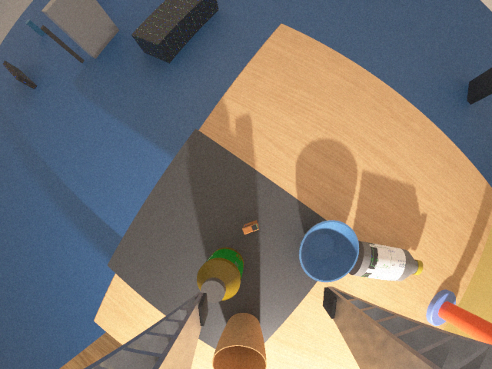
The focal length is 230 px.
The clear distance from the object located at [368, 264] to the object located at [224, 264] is 18.8 cm.
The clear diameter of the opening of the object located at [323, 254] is 9.6 cm.
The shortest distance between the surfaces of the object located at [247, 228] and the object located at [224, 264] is 4.2 cm.
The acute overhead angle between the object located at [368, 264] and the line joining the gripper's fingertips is 15 deg.
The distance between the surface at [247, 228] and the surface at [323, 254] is 15.9 cm.
